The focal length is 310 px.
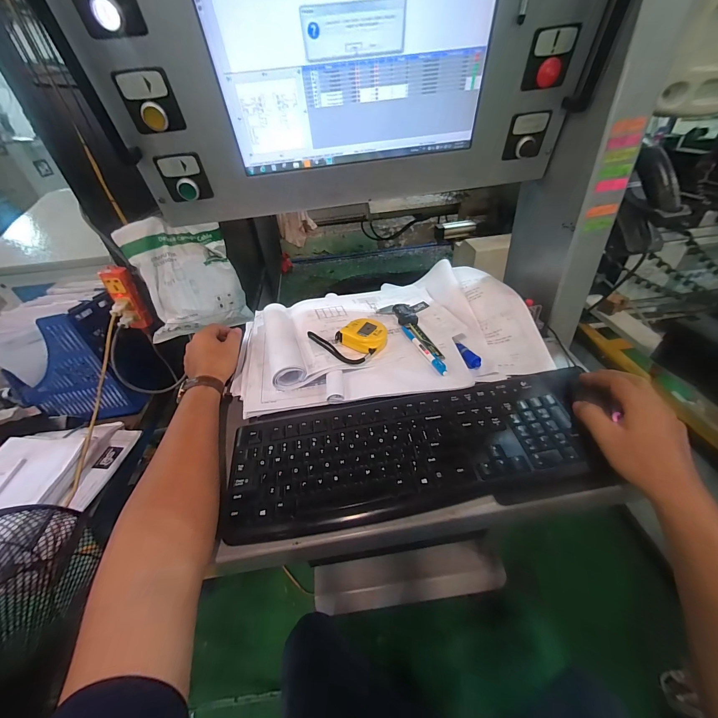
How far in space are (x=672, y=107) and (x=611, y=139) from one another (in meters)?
1.296

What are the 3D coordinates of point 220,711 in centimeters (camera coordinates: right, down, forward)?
(-40.2, 102.1, 89.9)

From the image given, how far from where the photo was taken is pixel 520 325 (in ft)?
1.748

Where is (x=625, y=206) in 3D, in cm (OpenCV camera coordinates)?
(43.6, -25.1, 50.9)

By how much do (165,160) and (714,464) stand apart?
144.9cm

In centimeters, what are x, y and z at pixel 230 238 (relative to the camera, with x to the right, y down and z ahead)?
(-75.8, -70.8, 182.6)

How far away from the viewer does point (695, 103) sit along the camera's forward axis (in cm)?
115.6

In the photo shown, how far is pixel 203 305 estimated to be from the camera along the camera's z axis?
2.356 feet

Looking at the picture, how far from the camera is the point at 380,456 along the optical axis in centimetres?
38.3

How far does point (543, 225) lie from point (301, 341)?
47.7 centimetres

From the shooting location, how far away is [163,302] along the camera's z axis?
0.687 meters

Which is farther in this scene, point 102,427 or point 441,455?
point 102,427

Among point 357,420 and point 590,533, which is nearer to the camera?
point 357,420

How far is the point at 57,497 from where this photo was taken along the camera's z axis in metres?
0.676

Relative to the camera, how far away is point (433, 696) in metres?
1.009

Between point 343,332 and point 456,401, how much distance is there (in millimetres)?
206

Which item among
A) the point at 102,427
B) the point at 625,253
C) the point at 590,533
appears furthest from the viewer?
the point at 590,533

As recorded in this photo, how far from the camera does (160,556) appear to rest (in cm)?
29.1

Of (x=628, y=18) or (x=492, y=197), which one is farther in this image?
(x=492, y=197)

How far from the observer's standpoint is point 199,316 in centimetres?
71.7

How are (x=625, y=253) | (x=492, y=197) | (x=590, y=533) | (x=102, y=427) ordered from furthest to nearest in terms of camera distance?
(x=492, y=197) > (x=590, y=533) > (x=102, y=427) > (x=625, y=253)

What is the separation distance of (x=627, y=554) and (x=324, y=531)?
3.426 ft

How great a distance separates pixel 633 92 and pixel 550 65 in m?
0.109
